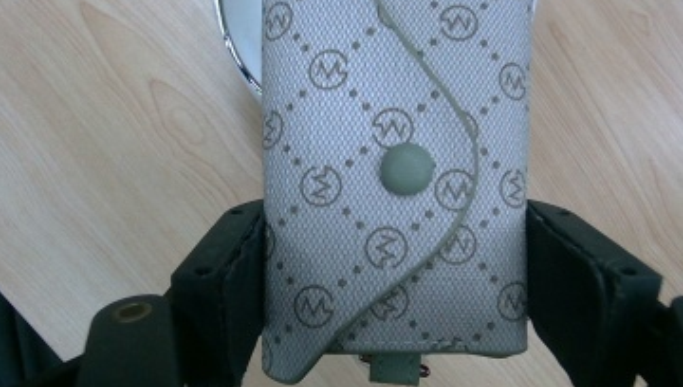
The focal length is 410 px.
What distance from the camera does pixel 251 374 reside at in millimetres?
239

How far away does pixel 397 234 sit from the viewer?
83mm

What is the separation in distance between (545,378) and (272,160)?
26.2 cm

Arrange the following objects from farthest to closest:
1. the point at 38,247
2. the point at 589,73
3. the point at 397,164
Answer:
1. the point at 589,73
2. the point at 38,247
3. the point at 397,164

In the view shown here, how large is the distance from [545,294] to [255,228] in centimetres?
6.0

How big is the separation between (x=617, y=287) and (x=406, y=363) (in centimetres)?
4.3

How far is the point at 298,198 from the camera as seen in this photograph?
85mm

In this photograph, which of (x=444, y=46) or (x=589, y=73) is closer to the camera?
(x=444, y=46)

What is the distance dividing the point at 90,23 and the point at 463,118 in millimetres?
240

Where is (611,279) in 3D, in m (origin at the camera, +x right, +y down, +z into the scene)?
(0.043, 0.014, 0.064)

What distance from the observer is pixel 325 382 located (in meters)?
0.243

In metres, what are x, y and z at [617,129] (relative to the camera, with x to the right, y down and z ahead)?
(0.190, -0.044, 0.274)

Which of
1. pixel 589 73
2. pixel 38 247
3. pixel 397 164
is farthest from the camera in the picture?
pixel 589 73

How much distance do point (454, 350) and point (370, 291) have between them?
0.022 metres

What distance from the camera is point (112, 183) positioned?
9.29 inches

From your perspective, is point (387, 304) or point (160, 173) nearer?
point (387, 304)

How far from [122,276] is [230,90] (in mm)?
122

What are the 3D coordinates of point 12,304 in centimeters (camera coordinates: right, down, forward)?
(-17.7, 6.0, 22.8)

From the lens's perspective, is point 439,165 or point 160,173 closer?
point 439,165

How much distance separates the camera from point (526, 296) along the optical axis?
0.285 feet

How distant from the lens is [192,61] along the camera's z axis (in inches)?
9.58

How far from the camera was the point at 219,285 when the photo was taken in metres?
0.067

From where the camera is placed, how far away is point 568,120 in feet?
0.885
